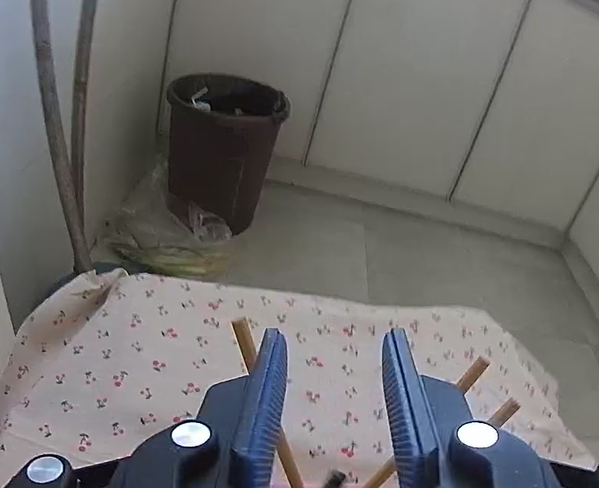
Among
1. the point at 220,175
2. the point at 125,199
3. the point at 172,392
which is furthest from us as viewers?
the point at 125,199

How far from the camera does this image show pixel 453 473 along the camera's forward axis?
74mm

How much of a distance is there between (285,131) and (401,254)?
42.0 centimetres

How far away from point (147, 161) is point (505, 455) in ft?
3.873

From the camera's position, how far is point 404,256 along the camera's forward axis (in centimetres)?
117.3

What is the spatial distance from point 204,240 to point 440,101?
0.648 m

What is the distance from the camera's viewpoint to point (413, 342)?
0.546 m

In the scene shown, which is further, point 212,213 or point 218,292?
point 212,213

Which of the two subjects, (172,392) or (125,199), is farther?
(125,199)

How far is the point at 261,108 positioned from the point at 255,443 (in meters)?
1.050

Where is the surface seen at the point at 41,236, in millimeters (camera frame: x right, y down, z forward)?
(-402, -8, 673)

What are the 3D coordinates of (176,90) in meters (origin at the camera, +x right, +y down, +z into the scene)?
(-0.261, -0.316, 0.948)

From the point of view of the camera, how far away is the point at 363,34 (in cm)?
102.6

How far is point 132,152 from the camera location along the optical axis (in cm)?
103.3

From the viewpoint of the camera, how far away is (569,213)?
4.130 ft

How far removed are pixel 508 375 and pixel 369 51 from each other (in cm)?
80.5

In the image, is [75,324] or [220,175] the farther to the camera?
[220,175]

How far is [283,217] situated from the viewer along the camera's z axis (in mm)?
1184

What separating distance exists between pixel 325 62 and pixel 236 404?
1.081 metres

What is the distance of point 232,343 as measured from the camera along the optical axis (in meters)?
0.488

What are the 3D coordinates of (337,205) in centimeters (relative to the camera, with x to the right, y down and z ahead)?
(10.2, -10.3, 128.2)

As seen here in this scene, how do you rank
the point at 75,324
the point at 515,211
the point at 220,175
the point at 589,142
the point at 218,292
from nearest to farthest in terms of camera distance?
the point at 75,324 < the point at 218,292 < the point at 220,175 < the point at 589,142 < the point at 515,211

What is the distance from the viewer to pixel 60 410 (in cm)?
38.1
